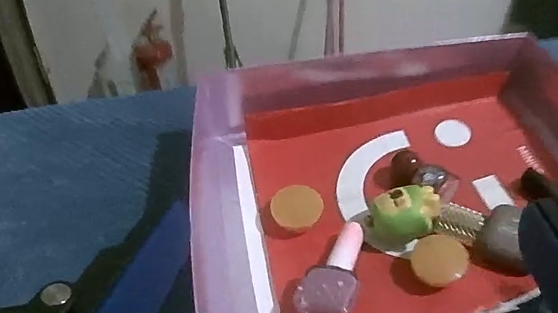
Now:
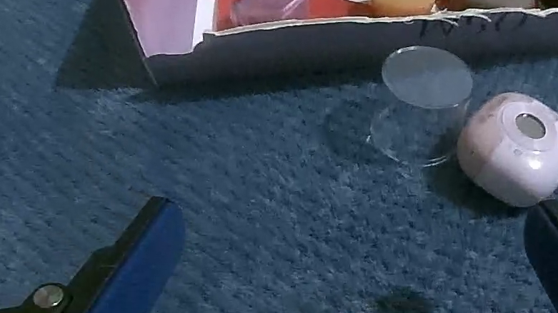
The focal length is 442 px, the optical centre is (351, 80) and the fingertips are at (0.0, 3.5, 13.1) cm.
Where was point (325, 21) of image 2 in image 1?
out of view
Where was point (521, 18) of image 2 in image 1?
[542, 298]
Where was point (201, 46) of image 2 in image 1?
out of view
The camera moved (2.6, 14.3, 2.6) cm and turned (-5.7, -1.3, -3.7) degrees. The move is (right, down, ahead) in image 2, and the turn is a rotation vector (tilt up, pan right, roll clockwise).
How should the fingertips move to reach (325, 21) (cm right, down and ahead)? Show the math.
In image 1: out of view, so can't triangulate
Depth by eye ≈ 18.0 cm
Right of the camera = (x - centre x) * depth / focal length = (325 - 351) * 18.0 / 442 = -1.1 cm
Down from the camera = (y - centre y) * depth / focal length = (21 - 80) * 18.0 / 442 = -2.4 cm
Offset = (right, down, depth) - fingertips = (-1.1, -2.4, 18.0) - (0.0, 3.5, 13.1) = (-1.1, -5.9, 4.9) cm
Between the fingers? no
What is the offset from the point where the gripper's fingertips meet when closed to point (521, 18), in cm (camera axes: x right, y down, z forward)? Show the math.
In image 1: (542, 298)
Lens distortion: too large to triangulate
Depth by eye ≈ 20.7 cm
Right of the camera ≈ 8.5 cm
Down from the camera ≈ -3.1 cm
Offset = (right, down, depth) - fingertips = (8.5, -3.1, 20.7) - (0.0, 3.5, 13.1) = (8.5, -6.6, 7.6) cm
Between the fingers? no
